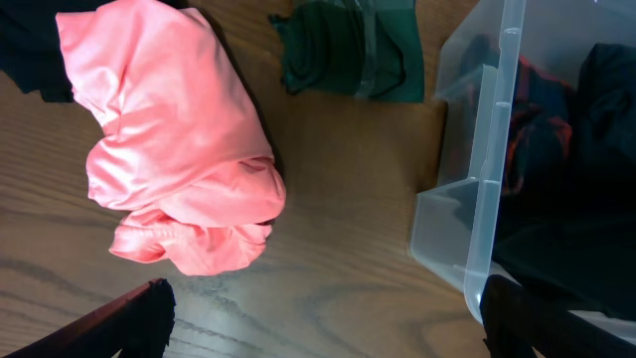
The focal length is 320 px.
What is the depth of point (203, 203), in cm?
24.6
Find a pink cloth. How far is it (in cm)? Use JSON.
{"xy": [179, 158], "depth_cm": 24.5}
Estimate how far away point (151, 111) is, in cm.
24.6
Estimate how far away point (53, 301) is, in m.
0.27
